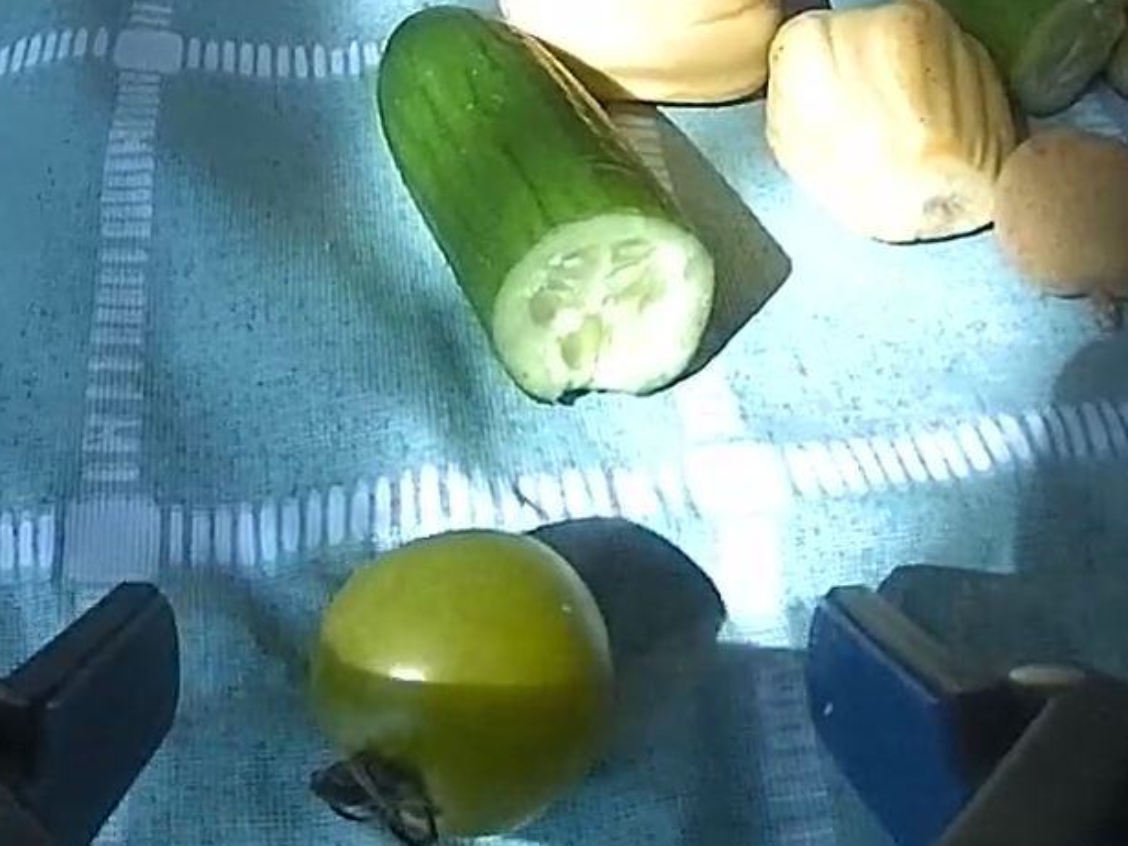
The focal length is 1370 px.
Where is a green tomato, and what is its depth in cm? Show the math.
Pixel: (463, 654)
Endpoints: (310, 695), (610, 676)
Size in the image = sqrt((610 - 310)**2 + (695 - 676)**2) = 301 px
Actual size ~ 3.3 cm
Depth = focal length * actual size / size in the image = 1370 * 3.3 / 301 = 15.0 cm
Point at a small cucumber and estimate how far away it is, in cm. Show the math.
Pixel: (586, 281)
Endpoints: (440, 253), (628, 150)
Size in the image = sqrt((628 - 440)**2 + (253 - 150)**2) = 214 px
Actual size ~ 3.2 cm
Depth = focal length * actual size / size in the image = 1370 * 3.2 / 214 = 20.5 cm
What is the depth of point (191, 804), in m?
0.16
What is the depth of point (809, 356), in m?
0.21
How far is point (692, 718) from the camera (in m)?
0.17
